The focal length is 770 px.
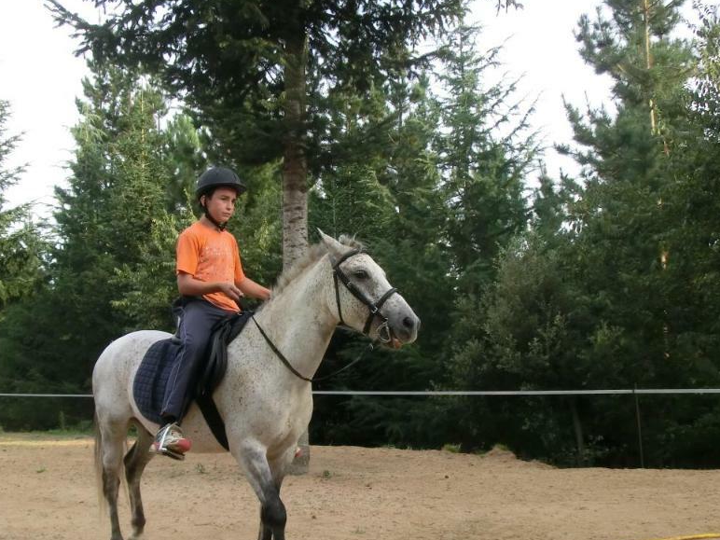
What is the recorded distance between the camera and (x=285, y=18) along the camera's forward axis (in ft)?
34.7

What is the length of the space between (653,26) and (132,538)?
1966cm

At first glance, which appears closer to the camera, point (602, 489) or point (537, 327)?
point (602, 489)

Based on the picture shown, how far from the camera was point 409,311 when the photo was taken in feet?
14.5

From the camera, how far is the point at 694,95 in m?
13.6

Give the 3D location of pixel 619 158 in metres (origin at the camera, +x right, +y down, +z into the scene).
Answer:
(6.09, -2.62, 18.69)

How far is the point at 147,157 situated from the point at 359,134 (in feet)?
51.3

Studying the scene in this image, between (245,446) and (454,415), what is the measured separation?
1135 centimetres

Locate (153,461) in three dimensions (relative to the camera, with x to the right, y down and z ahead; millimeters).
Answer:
(-3551, 3287, 13006)

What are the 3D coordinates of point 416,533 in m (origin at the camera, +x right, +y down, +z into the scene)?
(0.50, 2.36, 6.89)

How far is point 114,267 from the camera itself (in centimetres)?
2304

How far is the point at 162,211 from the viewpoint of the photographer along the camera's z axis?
77.1 feet

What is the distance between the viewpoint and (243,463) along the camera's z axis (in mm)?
4718

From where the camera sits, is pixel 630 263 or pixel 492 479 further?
pixel 630 263

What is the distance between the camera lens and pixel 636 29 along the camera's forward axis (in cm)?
2091

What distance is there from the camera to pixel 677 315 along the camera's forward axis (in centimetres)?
1419

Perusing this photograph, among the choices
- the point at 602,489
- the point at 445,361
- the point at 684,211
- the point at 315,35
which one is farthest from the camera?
the point at 445,361

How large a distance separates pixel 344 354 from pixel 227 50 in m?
9.34

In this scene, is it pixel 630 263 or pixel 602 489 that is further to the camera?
pixel 630 263

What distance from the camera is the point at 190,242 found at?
505 centimetres

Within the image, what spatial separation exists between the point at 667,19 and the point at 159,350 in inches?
767

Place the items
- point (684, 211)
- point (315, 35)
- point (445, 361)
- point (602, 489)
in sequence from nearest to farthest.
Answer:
point (602, 489) < point (315, 35) < point (684, 211) < point (445, 361)

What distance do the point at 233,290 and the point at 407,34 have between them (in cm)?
740
